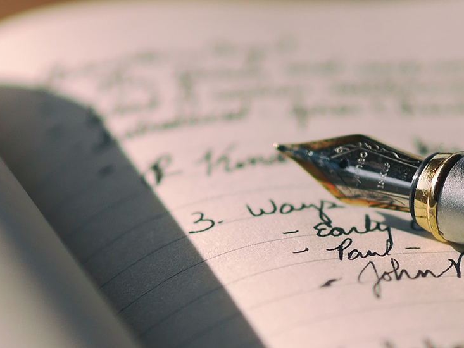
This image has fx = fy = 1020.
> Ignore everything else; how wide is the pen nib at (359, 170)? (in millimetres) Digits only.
8
